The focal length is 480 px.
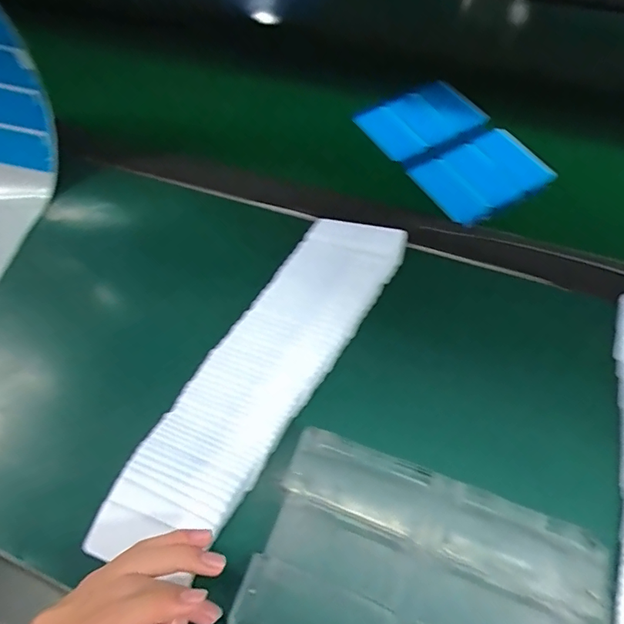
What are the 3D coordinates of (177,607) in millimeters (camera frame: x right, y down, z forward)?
(-69, 153, 249)

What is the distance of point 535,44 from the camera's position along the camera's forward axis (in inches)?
57.29

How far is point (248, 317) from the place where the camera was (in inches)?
15.58

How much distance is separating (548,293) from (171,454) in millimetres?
320

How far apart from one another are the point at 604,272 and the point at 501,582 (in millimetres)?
255

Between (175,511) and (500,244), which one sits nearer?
(175,511)

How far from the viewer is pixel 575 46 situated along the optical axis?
1313mm

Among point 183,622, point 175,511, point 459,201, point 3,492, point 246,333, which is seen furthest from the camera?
point 3,492

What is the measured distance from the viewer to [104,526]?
0.333m

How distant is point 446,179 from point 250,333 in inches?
9.66

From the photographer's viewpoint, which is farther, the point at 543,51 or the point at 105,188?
the point at 543,51

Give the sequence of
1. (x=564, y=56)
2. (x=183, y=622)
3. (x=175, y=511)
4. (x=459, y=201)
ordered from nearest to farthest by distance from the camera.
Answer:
1. (x=183, y=622)
2. (x=175, y=511)
3. (x=459, y=201)
4. (x=564, y=56)

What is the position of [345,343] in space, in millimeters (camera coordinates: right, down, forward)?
(27, 26, 387)

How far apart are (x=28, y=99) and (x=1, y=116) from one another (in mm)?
46

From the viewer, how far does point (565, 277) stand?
15.65 inches

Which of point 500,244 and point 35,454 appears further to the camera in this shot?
point 35,454

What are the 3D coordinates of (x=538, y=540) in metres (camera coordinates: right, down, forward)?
(0.143, 0.144, 0.303)

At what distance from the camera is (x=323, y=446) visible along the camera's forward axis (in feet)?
1.112

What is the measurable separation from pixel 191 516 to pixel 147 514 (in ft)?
0.104

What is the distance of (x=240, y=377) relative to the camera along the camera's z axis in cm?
37.6

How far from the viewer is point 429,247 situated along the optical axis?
0.423m

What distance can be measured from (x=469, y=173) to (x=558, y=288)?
14.7 cm

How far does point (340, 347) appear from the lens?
1.262ft
